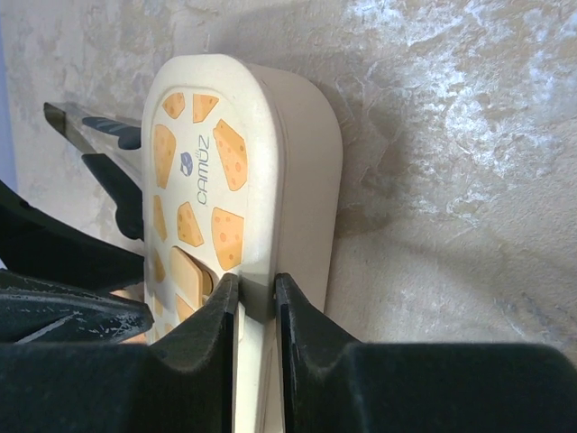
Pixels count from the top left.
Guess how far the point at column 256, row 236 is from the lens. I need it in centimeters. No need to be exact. 14 centimeters
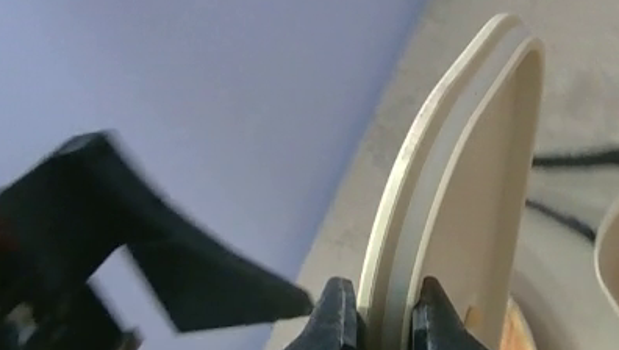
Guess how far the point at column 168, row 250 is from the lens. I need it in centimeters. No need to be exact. 31 centimeters
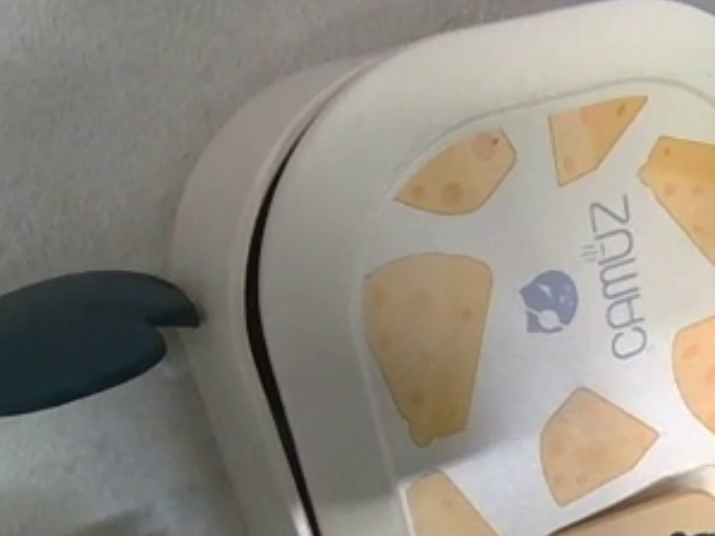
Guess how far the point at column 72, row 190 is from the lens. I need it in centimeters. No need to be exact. 18 centimeters
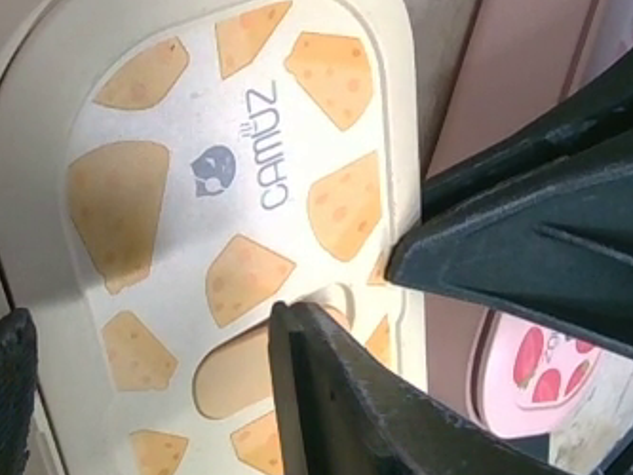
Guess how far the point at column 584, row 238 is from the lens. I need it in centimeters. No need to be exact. 21 centimeters
